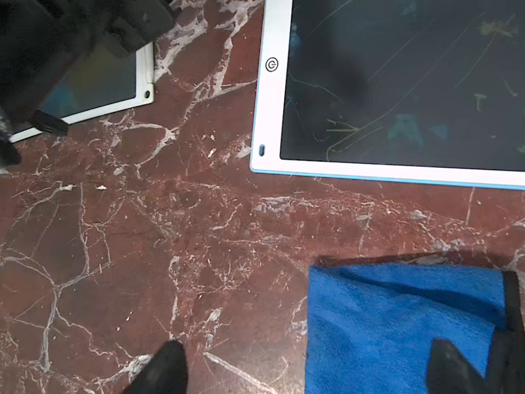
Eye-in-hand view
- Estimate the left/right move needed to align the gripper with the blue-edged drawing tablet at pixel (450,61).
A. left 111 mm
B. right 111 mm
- B
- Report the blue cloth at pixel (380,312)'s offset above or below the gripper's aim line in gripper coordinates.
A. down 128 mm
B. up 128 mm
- A
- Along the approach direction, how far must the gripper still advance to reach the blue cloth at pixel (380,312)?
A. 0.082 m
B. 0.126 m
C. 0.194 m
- B
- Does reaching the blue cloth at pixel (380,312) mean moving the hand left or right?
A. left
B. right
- B
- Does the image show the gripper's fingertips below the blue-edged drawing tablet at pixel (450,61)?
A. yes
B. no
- A
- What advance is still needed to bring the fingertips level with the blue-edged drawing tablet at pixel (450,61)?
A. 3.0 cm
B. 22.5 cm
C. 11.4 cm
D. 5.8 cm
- B
